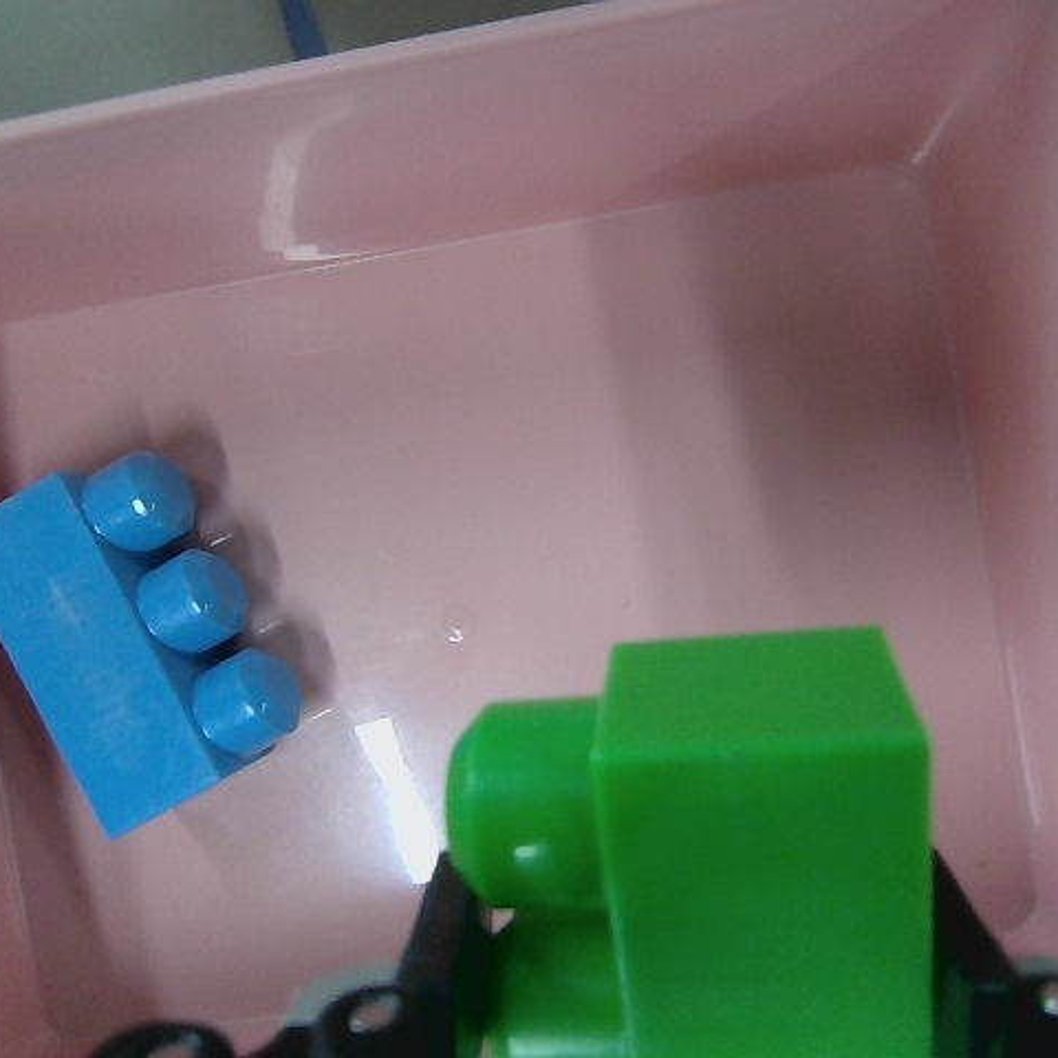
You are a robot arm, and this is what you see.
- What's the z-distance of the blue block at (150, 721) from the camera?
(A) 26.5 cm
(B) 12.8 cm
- (A) 26.5 cm
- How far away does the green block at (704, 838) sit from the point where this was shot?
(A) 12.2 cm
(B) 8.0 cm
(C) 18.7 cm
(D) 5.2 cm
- (A) 12.2 cm
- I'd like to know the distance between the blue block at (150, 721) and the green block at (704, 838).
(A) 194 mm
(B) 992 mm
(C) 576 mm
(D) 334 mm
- (A) 194 mm
